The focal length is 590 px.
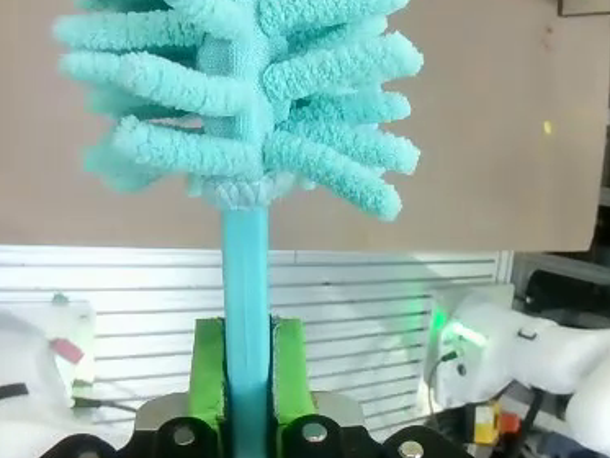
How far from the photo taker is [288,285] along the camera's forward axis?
84.7 cm

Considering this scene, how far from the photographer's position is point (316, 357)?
900mm

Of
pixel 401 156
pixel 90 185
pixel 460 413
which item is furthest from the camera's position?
pixel 460 413

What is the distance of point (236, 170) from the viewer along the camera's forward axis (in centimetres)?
10.1

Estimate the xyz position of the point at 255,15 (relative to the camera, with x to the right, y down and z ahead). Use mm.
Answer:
(-8, -37, 100)

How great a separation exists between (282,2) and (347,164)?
3.2 cm

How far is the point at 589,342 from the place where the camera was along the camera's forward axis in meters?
0.87

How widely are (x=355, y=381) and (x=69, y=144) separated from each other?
629 mm

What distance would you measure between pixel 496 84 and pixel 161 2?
804mm

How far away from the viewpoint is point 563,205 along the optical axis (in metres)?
0.98

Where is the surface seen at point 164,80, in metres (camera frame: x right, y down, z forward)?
(-0.023, -0.024, 0.093)

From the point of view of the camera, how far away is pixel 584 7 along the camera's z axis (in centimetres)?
94.4

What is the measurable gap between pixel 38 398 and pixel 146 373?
0.885 feet

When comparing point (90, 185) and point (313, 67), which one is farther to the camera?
point (90, 185)

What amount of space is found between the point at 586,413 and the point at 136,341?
0.64 m

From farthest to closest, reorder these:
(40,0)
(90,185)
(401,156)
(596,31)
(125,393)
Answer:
(596,31) → (125,393) → (90,185) → (40,0) → (401,156)

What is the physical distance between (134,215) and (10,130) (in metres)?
0.14

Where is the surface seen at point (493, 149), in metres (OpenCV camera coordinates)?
(0.277, -0.114, 0.840)

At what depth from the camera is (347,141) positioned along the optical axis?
11.3 cm

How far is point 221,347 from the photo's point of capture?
0.13m

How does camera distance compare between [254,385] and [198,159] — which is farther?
[254,385]

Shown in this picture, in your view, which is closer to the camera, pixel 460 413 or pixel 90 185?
pixel 90 185

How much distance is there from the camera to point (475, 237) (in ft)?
2.78
